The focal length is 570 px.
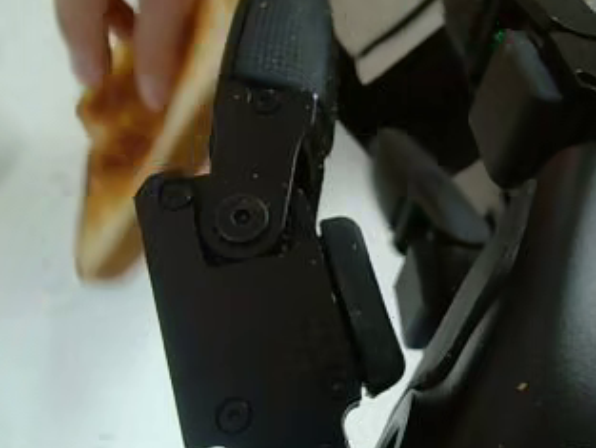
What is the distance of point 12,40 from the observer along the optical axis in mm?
323

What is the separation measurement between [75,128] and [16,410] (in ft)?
0.49

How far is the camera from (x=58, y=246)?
285mm

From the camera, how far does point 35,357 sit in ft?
0.83

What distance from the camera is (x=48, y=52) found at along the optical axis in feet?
1.10

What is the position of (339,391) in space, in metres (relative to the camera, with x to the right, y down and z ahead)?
(0.005, 0.021, 0.072)

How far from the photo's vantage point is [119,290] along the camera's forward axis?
29.5cm

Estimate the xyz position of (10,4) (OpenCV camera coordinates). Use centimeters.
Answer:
(-14.5, -11.1, 33.3)

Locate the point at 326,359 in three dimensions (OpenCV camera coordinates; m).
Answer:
(0.004, 0.018, 0.074)

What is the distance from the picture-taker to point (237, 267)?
0.260 feet

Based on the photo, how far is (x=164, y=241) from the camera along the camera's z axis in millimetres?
82

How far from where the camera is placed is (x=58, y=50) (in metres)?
0.34

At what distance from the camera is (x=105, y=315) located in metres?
0.28
